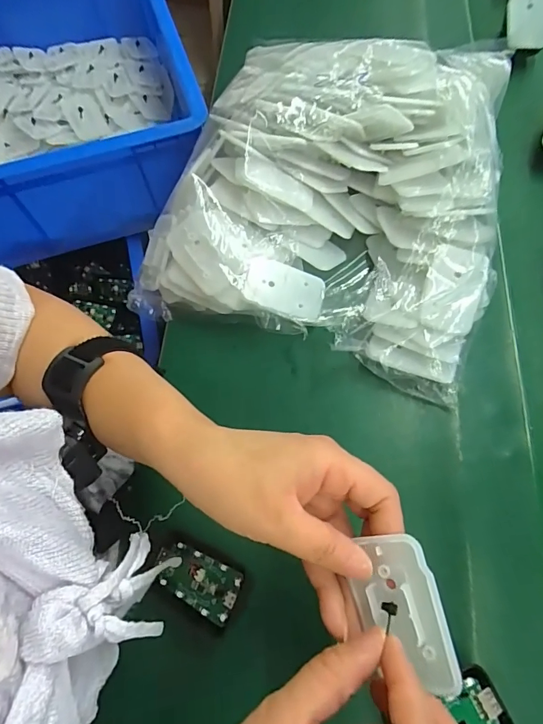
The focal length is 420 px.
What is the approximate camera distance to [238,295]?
34.8 cm

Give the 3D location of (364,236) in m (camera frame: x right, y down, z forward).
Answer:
(0.084, -0.114, 0.384)

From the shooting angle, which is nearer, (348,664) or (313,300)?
(348,664)

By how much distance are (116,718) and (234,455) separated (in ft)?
0.722

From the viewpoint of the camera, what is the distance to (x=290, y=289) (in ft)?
1.177

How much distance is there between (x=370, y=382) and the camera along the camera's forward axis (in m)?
0.352

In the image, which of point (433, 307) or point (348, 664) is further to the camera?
point (433, 307)

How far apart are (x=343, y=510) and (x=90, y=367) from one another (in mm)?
173

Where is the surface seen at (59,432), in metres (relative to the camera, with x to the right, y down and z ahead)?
(-0.107, 0.036, 0.214)

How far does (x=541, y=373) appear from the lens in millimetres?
336

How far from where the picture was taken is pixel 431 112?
1.180 ft

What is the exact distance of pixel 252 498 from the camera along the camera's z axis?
0.636 ft

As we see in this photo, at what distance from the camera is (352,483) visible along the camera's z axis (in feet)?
0.682

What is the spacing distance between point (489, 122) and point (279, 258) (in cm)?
20.6

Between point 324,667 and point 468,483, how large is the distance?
0.177m

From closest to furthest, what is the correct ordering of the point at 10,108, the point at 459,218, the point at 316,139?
the point at 459,218 → the point at 316,139 → the point at 10,108

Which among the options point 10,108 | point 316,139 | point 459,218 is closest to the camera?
point 459,218

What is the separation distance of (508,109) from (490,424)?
0.357 m

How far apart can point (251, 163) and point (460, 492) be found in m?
0.304

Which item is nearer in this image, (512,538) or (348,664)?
(348,664)

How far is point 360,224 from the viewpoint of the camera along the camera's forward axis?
15.08 inches

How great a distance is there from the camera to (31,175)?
447 mm

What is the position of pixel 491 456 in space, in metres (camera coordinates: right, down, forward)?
(0.163, 0.070, 0.315)
